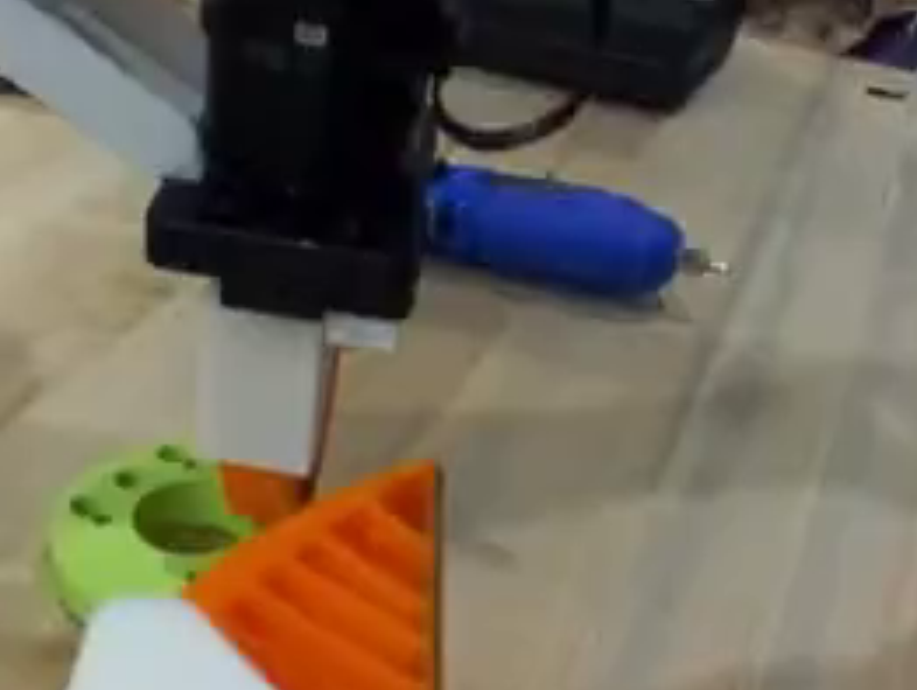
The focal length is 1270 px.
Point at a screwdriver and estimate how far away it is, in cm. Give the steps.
Pixel: (547, 232)
Edges: (569, 287), (586, 187)
Span in pixels = sqrt((586 - 569)^2 + (287 - 187)^2) = 101 px
Real span ≈ 4.6 cm
Distance = focal length * real span / span in pixels = 1270 * 4.6 / 101 = 57.8 cm
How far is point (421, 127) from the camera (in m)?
0.32
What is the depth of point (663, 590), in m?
0.43
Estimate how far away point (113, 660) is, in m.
0.14
